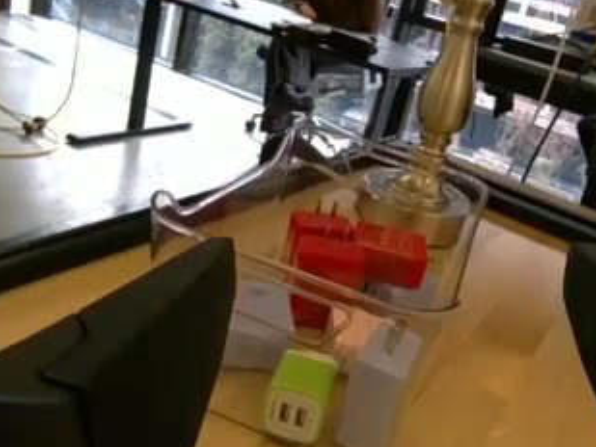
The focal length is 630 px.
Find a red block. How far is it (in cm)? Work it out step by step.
Location: (396, 249)
Edge pixels: (363, 250), (427, 264)
Size in the image = √((427 - 363)² + (264 - 250)²) = 66 px
Actual size ≈ 4.8 cm
Depth = focal length · actual size / size in the image = 630 · 4.8 / 66 = 45.8 cm
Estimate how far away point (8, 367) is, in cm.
6.2
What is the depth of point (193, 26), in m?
4.27
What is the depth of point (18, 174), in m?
2.42
